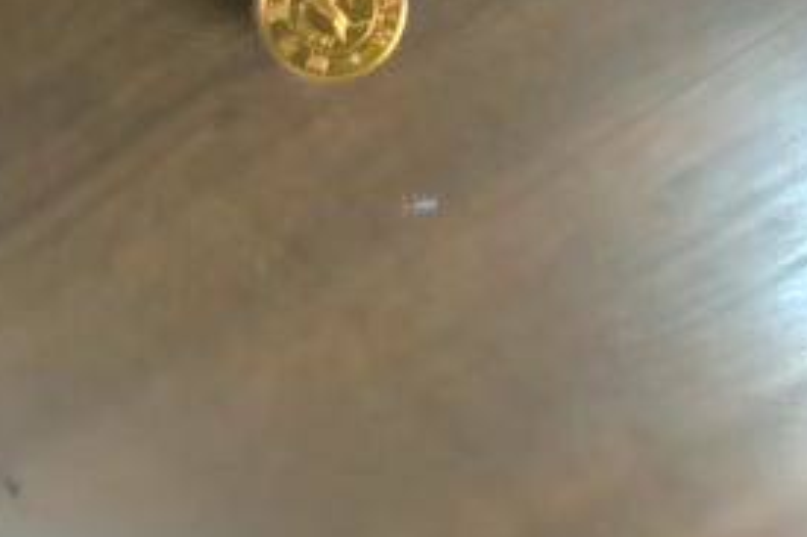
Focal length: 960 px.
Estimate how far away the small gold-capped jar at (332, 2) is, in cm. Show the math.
Physical size ≈ 3.9 cm
Edge pixels: (256, 2), (406, 2)
Apparent size = 406 - 256 = 150 px
Distance from the camera = focal length * physical size / apparent size = 960 * 3.9 / 150 = 25.0 cm
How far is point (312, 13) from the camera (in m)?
0.24
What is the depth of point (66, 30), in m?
0.29
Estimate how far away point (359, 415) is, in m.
0.33
